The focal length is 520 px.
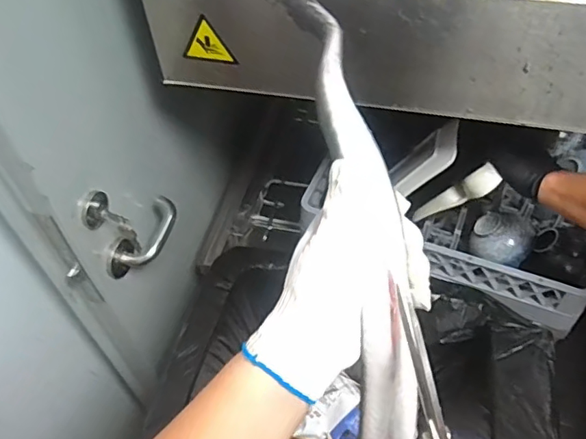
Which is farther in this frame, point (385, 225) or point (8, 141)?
point (8, 141)

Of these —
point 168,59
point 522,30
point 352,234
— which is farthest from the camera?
point 168,59

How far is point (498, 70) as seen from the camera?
1.793 feet

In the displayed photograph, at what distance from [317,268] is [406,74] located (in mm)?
318

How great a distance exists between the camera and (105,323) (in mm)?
878

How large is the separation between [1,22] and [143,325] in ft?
1.859

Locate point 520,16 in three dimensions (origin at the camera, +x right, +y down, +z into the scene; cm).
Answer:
(21.9, -19.5, 49.8)

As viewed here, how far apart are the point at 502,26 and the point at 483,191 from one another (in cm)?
28.4

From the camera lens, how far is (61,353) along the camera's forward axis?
0.829m

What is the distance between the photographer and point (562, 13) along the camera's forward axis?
488mm

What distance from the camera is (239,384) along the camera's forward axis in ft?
1.151

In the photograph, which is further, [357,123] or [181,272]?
[181,272]

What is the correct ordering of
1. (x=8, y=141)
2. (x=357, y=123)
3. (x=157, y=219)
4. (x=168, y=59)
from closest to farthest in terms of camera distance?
(x=357, y=123), (x=8, y=141), (x=168, y=59), (x=157, y=219)

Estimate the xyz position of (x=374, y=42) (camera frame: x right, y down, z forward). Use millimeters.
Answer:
(86, -187, 550)

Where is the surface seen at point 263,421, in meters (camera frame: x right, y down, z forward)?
(-0.019, 0.136, 0.352)

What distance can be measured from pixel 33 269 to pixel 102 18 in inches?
13.64

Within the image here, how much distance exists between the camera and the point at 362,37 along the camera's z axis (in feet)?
1.801

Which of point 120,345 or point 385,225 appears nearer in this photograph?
point 385,225

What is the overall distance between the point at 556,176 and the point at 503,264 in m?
0.203

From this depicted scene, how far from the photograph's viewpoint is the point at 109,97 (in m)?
0.696

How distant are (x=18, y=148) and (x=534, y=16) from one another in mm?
554

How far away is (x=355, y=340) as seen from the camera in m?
0.362

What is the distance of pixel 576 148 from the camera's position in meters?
0.963
